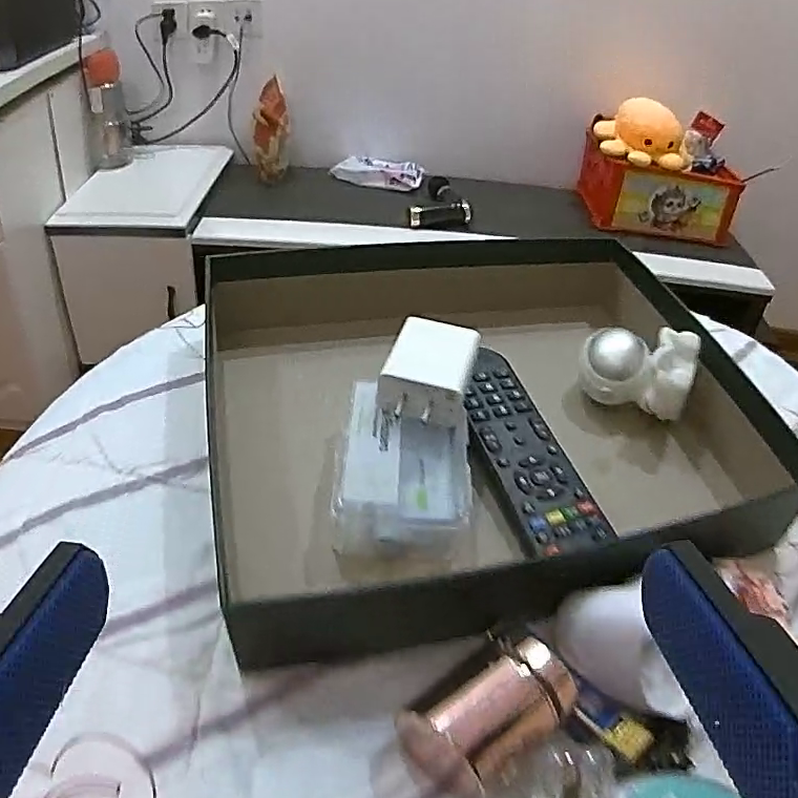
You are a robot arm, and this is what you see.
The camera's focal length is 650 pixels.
In the real world, how wide is the white charger block located at (427, 368)? No need to be exact. Write numbers in words. four centimetres
The white charger block located at (427, 368) and the copper cup: which one is nearer to the camera? the copper cup
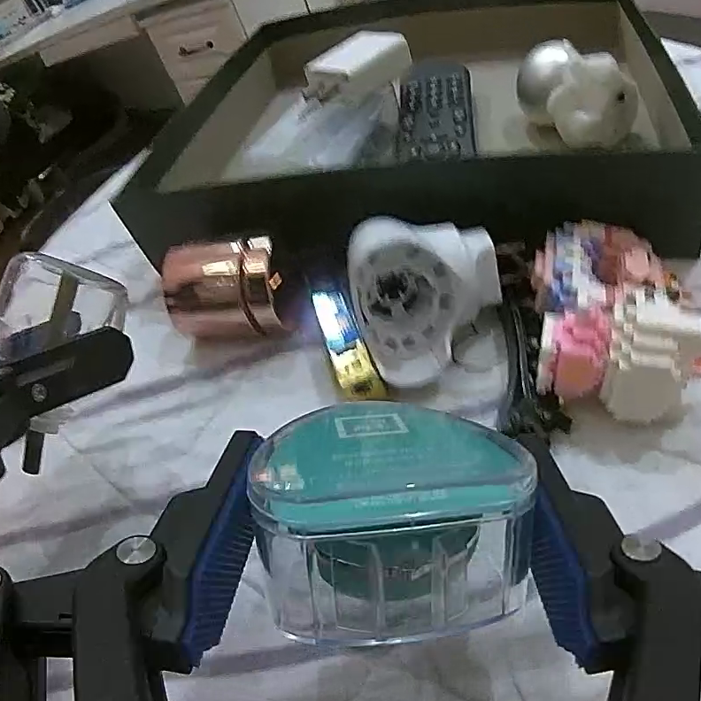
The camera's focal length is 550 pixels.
In the real world, how wide is the white dome-shaped gadget located at (420, 283)? No need to be exact. Write numbers in words. five centimetres
The white dome-shaped gadget located at (420, 283) and the black remote: which one is nearer to the camera? the white dome-shaped gadget
